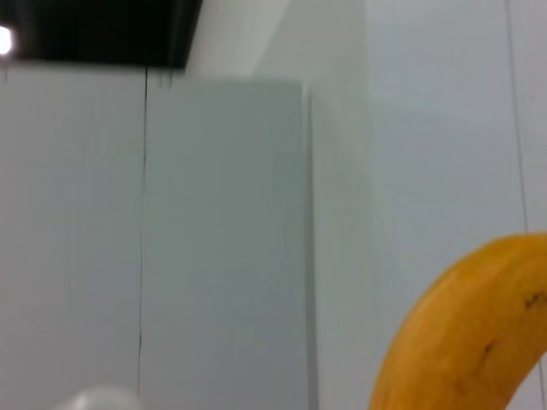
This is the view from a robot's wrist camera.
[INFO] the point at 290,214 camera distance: 60.2 in
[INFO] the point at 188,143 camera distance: 61.1 in
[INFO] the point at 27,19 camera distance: 164.6 in
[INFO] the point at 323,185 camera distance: 56.2 in
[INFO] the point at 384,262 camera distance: 41.2 in
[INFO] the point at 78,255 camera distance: 58.6 in
